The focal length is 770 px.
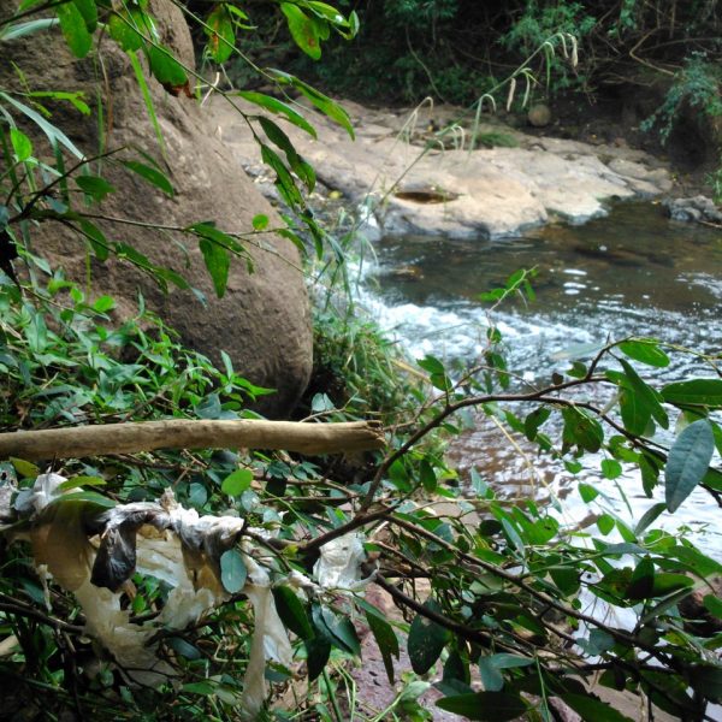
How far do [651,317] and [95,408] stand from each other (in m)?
5.09

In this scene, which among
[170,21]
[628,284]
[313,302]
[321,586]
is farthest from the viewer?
[628,284]

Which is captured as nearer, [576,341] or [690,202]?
[576,341]

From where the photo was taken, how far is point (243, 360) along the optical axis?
2.45 meters

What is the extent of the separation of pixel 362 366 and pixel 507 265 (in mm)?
3744

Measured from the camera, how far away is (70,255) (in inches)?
83.7

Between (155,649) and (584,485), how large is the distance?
2.09 ft

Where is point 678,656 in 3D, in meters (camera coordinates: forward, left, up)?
(0.79, -0.32, -0.30)

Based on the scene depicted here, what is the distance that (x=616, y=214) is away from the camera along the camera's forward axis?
866 cm

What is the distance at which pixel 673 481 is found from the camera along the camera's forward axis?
661 mm

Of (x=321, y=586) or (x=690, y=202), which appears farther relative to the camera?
(x=690, y=202)

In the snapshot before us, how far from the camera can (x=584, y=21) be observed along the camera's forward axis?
10.8m

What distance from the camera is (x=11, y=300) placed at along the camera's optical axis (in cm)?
148

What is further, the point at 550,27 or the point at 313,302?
the point at 550,27

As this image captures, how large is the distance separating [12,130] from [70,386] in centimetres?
43

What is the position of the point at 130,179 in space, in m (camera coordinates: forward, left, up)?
(2.26, 0.68, 0.53)

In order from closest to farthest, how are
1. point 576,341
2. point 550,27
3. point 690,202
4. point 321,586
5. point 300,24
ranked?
point 321,586, point 300,24, point 576,341, point 690,202, point 550,27

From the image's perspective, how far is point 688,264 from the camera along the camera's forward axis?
7051 mm

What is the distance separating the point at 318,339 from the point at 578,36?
26.0 feet

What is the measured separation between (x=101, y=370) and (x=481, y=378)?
2.23 m

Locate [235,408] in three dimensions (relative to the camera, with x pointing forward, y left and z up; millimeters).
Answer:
(1371, 223, -84)

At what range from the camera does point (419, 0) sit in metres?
11.4

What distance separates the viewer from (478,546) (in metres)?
1.06
